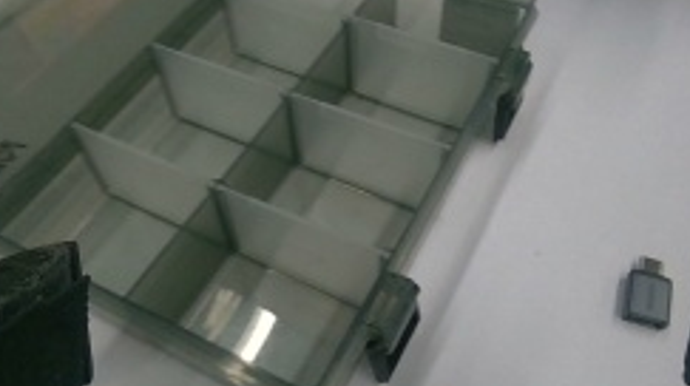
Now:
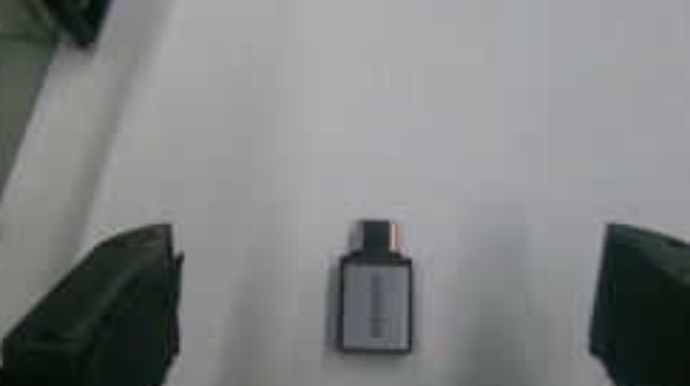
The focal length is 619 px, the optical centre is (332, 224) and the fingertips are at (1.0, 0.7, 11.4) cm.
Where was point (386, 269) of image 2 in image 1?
[657, 281]
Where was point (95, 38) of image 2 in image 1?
[505, 138]
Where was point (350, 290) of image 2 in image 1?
[636, 287]
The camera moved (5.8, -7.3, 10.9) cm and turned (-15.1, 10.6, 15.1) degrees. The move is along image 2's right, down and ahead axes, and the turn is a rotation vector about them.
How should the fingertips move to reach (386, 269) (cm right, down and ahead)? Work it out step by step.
Match in image 1: (657, 281)
Lens distortion: small
Without the rotation = (657, 281) rotated by (15.1, -10.6, -15.1) degrees = (512, 51)
Disparity in y = 51 − 269 = -218 px
Pixels from centre = 51 − 224 = -173 px
Depth = (focal length × move down − pixels from centre × move ahead) / disparity = (619 × (-7.3) − (-173) × 10.9) / (-218) = (-4518.7 − (-1885.7)) / (-218) = -2633 / (-218) = 12.1 cm
Right of the camera = (x − centre x) × depth / focal length = (386 − 332) × 12.1 / 619 = 1.1 cm
Down from the camera = (y − centre y) × depth / focal length = (269 − 224) × 12.1 / 619 = 0.9 cm
From the fingertips = (right, down, depth) − fingertips = (1.1, 0.9, 12.1) − (1.0, 0.7, 11.4) = (0.1, 0.2, 0.7) cm
If I closed now, would that point be between the fingertips? maybe
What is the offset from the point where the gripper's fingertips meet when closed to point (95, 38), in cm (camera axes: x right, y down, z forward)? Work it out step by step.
Match in image 1: (505, 138)
Lens distortion: small
Without the rotation = (505, 138) rotated by (15.1, -10.6, -15.1) degrees = (344, -62)
Disparity in x = 344 − 95 = 249 px
Pixels from centre = 344 − 332 = 12 px
Depth = (focal length × move right − pixels from centre × move ahead) / disparity = (619 × 5.8 − 12 × 10.9) / 249 = (3590.2 − 130.8) / 249 = 3459.4 / 249 = 13.9 cm
Right of the camera = (x − centre x) × depth / focal length = (95 − 332) × 13.9 / 619 = -5.3 cm
Down from the camera = (y − centre y) × depth / focal length = (38 − 224) × 13.9 / 619 = -4.2 cm
From the fingertips = (right, down, depth) − fingertips = (-5.3, -4.2, 13.9) − (1.0, 0.7, 11.4) = (-6.3, -4.9, 2.5) cm
If I closed now, would that point be between the fingertips? no
